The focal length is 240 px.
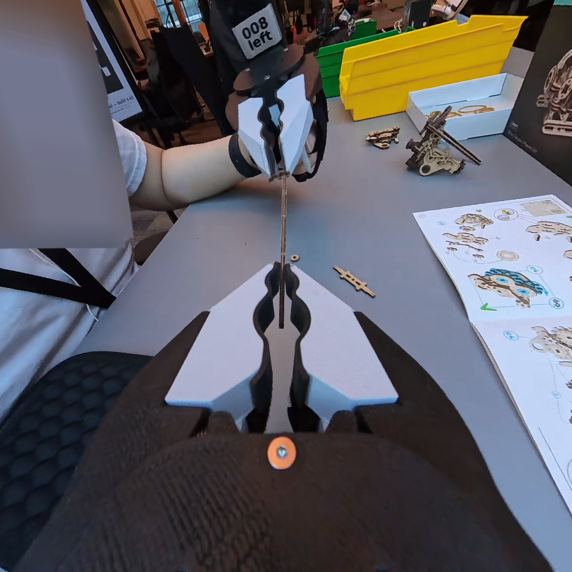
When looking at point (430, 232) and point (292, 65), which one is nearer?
point (292, 65)

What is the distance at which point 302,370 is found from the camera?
72mm

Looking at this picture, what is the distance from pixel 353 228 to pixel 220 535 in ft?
0.942

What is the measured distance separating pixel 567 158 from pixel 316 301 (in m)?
0.368

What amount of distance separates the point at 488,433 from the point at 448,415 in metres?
0.122

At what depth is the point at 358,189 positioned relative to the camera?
13.52 inches

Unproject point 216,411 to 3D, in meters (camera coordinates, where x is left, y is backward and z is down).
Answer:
(0.018, -0.063, 0.033)

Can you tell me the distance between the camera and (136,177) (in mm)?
371

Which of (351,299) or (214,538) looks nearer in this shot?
(214,538)

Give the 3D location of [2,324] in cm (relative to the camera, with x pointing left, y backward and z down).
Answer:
(22.7, -19.2, 3.1)

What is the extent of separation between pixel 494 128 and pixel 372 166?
0.606 feet

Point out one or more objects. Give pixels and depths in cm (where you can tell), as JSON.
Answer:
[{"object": "flat notched strip", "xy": [354, 281], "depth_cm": 23.1}, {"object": "grey table", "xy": [356, 201], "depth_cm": 32.5}, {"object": "gear", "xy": [276, 177], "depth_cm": 17.4}, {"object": "thin wooden rod", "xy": [283, 229], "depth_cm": 16.0}, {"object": "small wooden ring", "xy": [294, 257]}, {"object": "part-built wooden model", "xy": [433, 151], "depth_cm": 31.4}]

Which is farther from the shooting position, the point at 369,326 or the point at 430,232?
the point at 430,232

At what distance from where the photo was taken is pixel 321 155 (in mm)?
286

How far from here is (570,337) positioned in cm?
16.1

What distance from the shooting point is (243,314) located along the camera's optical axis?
94 mm

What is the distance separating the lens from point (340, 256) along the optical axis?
0.860 ft

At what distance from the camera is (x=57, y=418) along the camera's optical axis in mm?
180
